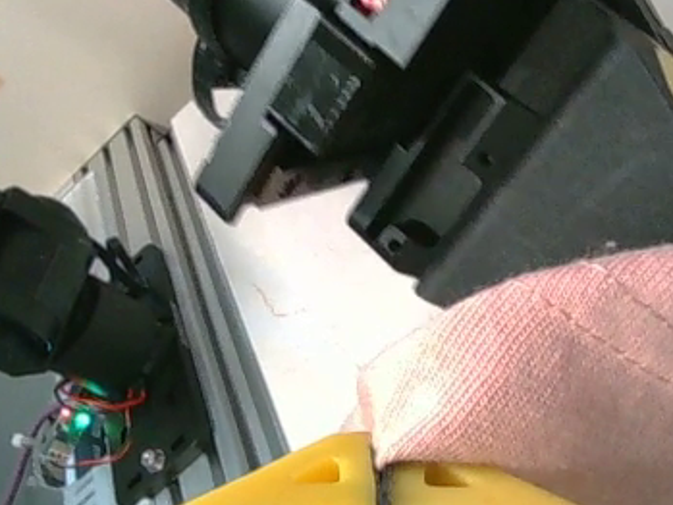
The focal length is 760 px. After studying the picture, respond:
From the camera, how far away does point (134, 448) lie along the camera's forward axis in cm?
46.0

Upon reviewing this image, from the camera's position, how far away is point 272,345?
1.455ft

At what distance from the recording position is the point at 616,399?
8.5cm

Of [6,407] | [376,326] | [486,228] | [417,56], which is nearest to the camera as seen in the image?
[417,56]

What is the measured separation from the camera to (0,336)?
410 millimetres

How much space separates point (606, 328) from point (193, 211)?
1.713ft

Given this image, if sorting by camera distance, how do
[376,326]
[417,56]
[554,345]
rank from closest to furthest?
1. [554,345]
2. [417,56]
3. [376,326]

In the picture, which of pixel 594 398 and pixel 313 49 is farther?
pixel 313 49

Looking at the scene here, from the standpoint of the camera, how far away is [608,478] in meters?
0.090

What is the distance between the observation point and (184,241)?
56.3 cm

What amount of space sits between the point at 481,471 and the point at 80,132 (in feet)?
2.342

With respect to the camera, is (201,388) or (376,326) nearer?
(376,326)

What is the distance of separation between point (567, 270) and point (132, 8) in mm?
664

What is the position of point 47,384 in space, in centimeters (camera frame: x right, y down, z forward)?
(-21.3, 9.7, 57.7)

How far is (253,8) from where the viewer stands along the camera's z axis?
0.146m

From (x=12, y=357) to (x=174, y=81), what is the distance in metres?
0.378

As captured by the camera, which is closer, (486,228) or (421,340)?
(421,340)

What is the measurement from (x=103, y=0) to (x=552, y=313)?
0.663 metres

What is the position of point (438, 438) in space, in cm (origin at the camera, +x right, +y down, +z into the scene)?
(1.1, 2.0, 8.1)

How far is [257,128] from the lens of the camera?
12.2 centimetres

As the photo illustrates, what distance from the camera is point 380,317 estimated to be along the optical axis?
40.0cm

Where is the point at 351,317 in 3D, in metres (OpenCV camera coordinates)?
(0.009, 0.034, 0.414)

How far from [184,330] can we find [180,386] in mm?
47
